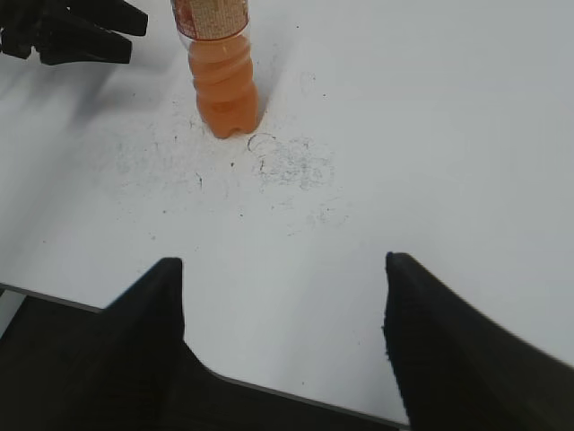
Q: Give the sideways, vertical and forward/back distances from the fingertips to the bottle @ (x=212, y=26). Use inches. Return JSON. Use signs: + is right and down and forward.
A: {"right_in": -1.9, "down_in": -2.1, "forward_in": 9.7}
